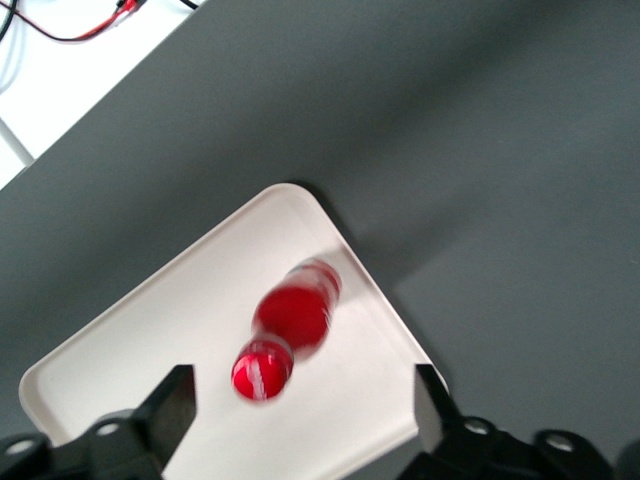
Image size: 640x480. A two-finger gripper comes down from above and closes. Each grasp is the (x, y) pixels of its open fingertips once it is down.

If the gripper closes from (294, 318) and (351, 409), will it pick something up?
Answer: No

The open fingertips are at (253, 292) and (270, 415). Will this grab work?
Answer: Yes

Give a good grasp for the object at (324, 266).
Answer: [[239, 316], [319, 356]]

